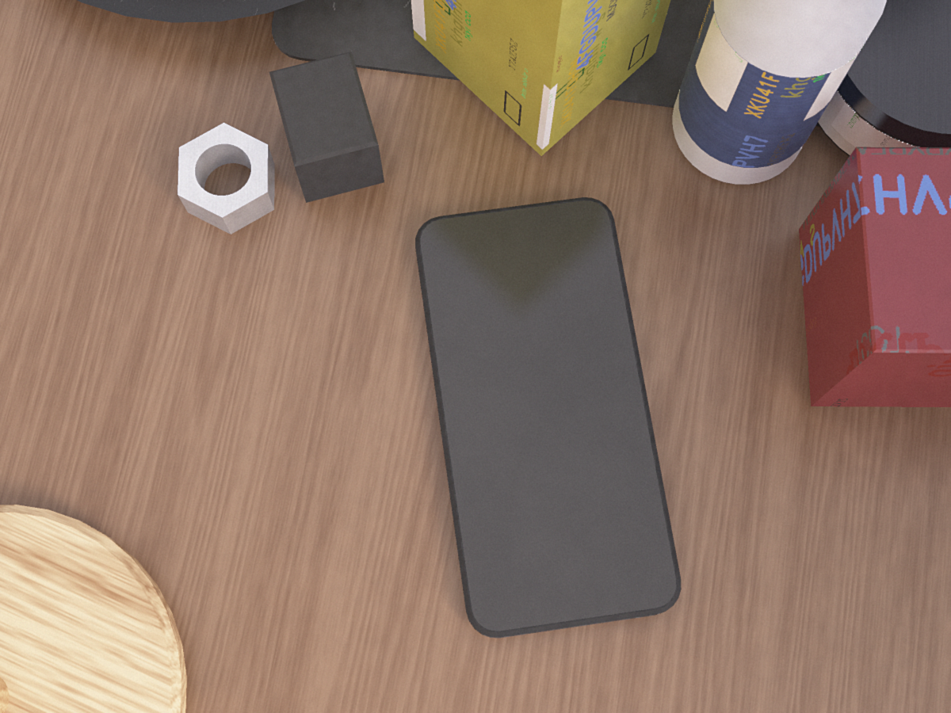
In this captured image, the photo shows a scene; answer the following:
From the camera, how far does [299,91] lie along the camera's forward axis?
0.441 meters

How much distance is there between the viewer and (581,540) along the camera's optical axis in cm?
42.6

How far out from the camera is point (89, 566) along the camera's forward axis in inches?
16.41

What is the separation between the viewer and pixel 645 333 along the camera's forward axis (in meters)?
0.454

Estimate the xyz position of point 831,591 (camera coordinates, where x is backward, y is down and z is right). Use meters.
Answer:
(-0.430, 0.081, 0.122)

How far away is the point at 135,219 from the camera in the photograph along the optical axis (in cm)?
46.5

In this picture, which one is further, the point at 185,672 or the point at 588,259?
the point at 588,259

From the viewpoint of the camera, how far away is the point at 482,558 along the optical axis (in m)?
0.424

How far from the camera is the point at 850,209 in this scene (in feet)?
1.316

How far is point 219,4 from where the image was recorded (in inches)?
18.45

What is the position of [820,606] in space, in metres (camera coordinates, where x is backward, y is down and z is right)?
(-0.429, 0.085, 0.118)

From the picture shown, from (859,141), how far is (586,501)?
165 mm

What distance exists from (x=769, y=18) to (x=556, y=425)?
152 mm

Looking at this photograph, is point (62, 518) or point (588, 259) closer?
point (62, 518)

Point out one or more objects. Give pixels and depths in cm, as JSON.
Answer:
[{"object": "block", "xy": [328, 126], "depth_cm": 43.7}]

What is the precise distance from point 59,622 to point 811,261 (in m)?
0.286

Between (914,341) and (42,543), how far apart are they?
11.34 inches

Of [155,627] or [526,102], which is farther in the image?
[526,102]
